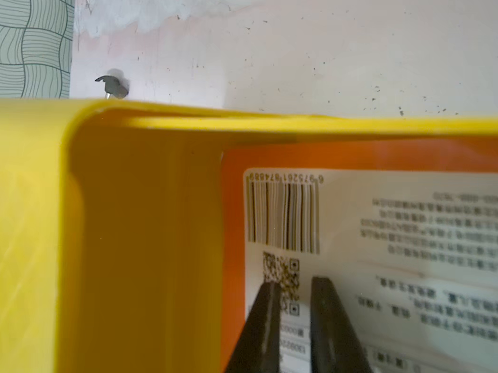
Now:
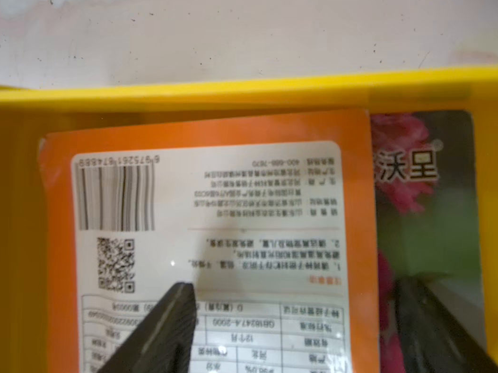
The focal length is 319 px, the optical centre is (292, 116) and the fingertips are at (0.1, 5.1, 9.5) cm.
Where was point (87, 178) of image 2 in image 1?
[255, 192]
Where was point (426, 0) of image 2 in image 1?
out of view
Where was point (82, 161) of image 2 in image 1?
[252, 175]
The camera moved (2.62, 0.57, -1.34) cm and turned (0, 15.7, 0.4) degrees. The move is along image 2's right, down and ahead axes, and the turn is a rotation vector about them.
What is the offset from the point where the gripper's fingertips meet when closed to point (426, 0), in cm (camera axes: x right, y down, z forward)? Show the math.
Match in image 1: out of view, so can't triangulate
Depth ≈ 23.6 cm
Right of the camera ≈ 10.0 cm
Down from the camera ≈ -8.0 cm
From the fingertips = (right, down, depth) - fingertips = (10.0, -8.0, 23.6) - (0.1, 5.1, 9.5) = (9.9, -13.1, 14.1) cm
Between the fingers? no
